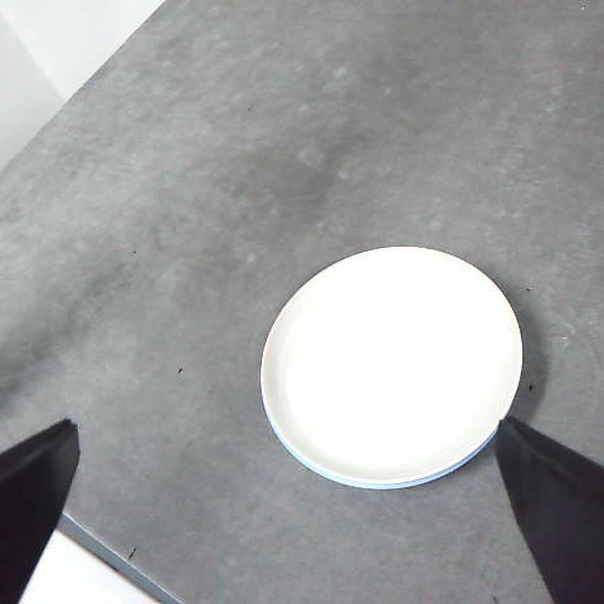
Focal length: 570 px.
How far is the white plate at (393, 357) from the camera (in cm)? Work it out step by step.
Actual size ≈ 19.9 cm
Edges: (261, 367), (520, 367)
Size in pixels = 520 − 261 = 259 px
Distance from the camera = focal length × actual size ÷ size in pixels = 570 × 19.9 ÷ 259 = 43.8 cm
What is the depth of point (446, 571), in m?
0.37
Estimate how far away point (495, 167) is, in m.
0.54
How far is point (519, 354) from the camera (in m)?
0.41
